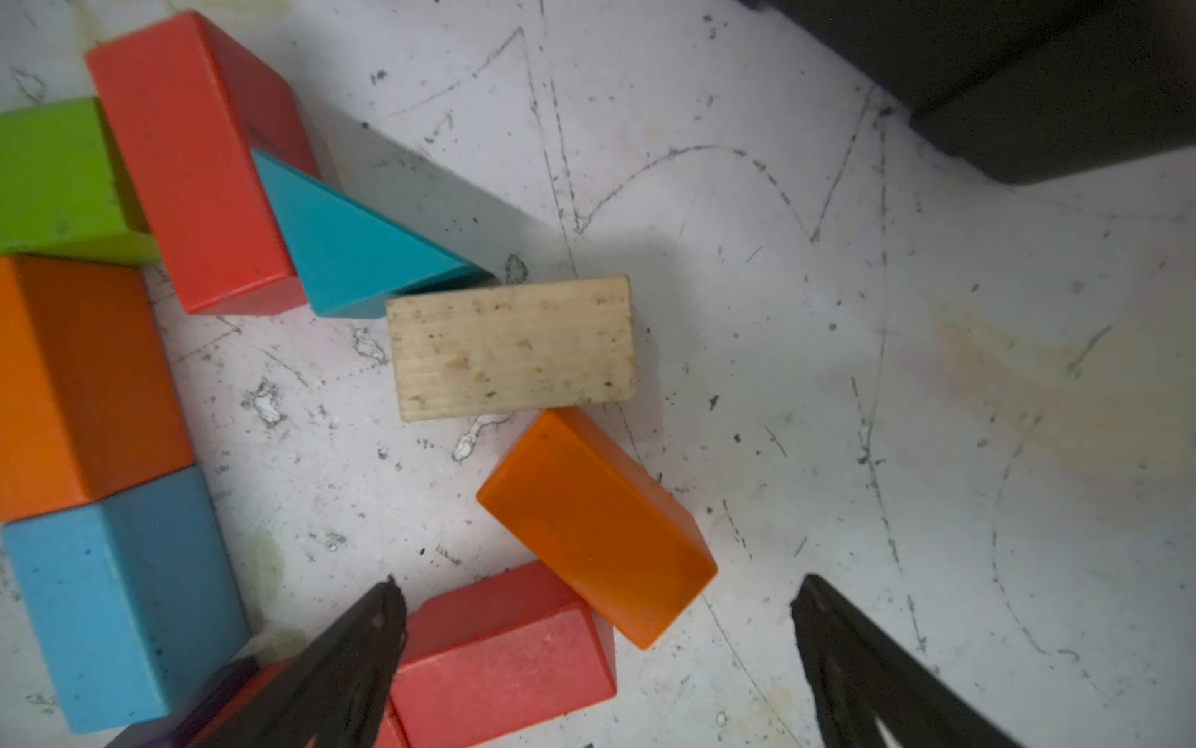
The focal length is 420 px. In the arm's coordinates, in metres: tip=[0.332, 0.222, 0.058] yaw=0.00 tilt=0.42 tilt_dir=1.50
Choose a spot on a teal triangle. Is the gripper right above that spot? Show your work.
Teal triangle: at (359, 258)
Spot straight below the gripper: (593, 575)
Gap right in the picture ≈ -0.056 m
Gap up in the picture ≈ 0.074 m
Picture right, in the arm's axes = (cos(yaw), sin(yaw)) = (cos(0.00), sin(0.00)) = (1.000, 0.000)
Picture up, in the arm's axes = (-sin(yaw), cos(yaw)) = (0.000, 1.000)
Move = gap right * picture right + gap up * picture up = -0.056 * (1.000, 0.000) + 0.074 * (0.000, 1.000) = (-0.056, 0.074) m
Goal = tip + move = (0.332, 0.222) + (-0.056, 0.074) = (0.276, 0.296) m
Distance to move = sqrt((-0.056)^2 + 0.074^2) = 0.093 m
Lined up (within 0.02 m)? 0.093 >= 0.02, so no
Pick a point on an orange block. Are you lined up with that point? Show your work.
Orange block: at (570, 494)
Spot straight below the gripper: (593, 575)
Gap right in the picture ≈ -0.006 m
Gap up in the picture ≈ 0.020 m
Picture right, in the arm's axes = (cos(yaw), sin(yaw)) = (cos(0.00), sin(0.00)) = (1.000, 0.000)
Picture up, in the arm's axes = (-sin(yaw), cos(yaw)) = (0.000, 1.000)
Move = gap right * picture right + gap up * picture up = -0.006 * (1.000, 0.000) + 0.020 * (0.000, 1.000) = (-0.006, 0.020) m
Goal = tip + move = (0.332, 0.222) + (-0.006, 0.020) = (0.326, 0.242) m
Distance to move = sqrt((-0.006)^2 + 0.020^2) = 0.021 m
Lined up (within 0.02 m)? 0.021 >= 0.02, so no
